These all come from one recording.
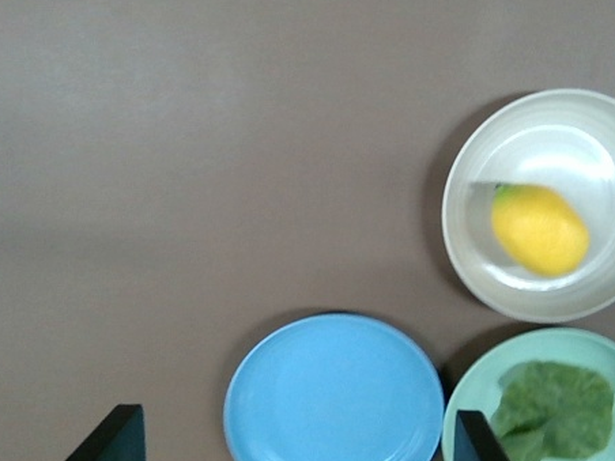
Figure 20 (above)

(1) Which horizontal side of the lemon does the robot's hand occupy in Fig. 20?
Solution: left
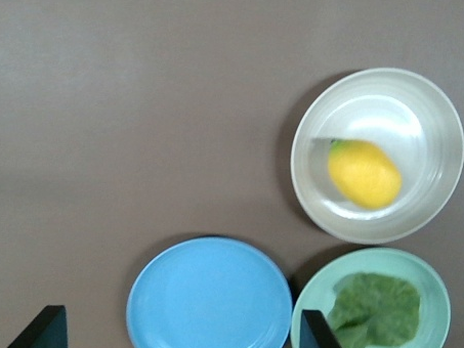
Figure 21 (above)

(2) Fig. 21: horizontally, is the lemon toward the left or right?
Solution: right
